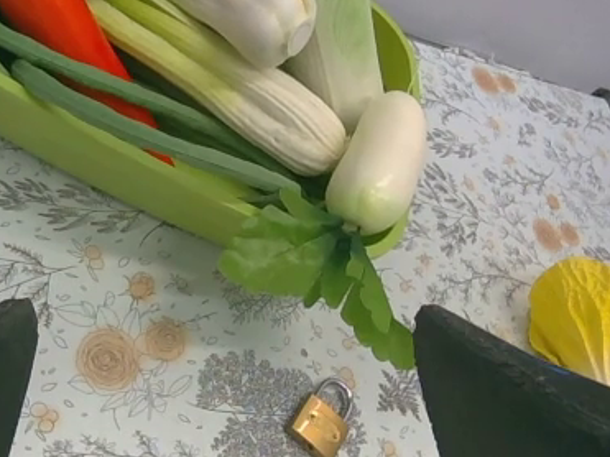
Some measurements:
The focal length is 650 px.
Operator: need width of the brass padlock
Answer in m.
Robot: 0.036
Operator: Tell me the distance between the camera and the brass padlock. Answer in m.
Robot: 0.426
